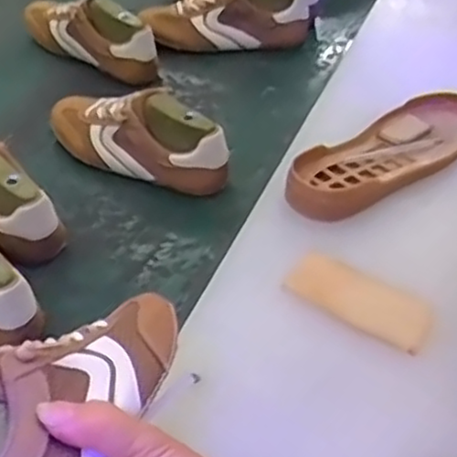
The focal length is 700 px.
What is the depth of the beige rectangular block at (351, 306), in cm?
58.5
